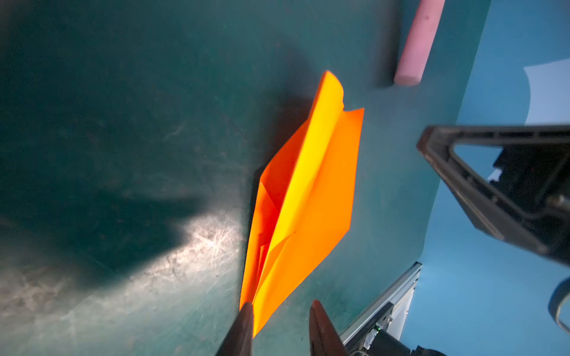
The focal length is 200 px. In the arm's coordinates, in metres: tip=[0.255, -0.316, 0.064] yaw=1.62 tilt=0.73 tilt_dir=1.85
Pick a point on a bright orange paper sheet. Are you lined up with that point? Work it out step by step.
Bright orange paper sheet: at (305, 192)
Spot straight below the gripper: (226, 252)
Offset right in the picture ~ 0.058 m
Offset up in the picture ~ 0.030 m
Picture right, in the arm's axes = (cos(yaw), sin(yaw)) = (cos(1.62), sin(1.62)) = (-0.049, 0.999)
Picture up, in the arm's axes = (-sin(yaw), cos(yaw)) = (-0.999, -0.049)
Move = offset right * picture right + offset up * picture up = 0.058 * (-0.049, 0.999) + 0.030 * (-0.999, -0.049) = (-0.033, 0.056) m
Goal = tip + move = (0.255, -0.316) + (-0.033, 0.056) = (0.222, -0.260) m
Distance to move = sqrt((-0.033)**2 + 0.056**2) = 0.065 m
Lined up (within 0.02 m)? 0.065 >= 0.02, so no
